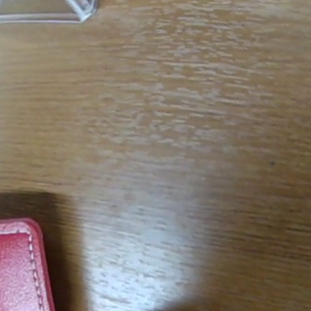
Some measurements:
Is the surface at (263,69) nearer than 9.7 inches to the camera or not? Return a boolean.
True
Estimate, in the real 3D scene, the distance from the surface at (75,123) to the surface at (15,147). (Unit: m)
~0.026 metres
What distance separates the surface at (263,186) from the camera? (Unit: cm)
~10.1 centimetres
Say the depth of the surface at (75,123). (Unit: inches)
~4.7 inches
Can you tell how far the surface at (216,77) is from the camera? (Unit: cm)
~10.4 centimetres
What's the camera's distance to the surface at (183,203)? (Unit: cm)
~10.9 centimetres
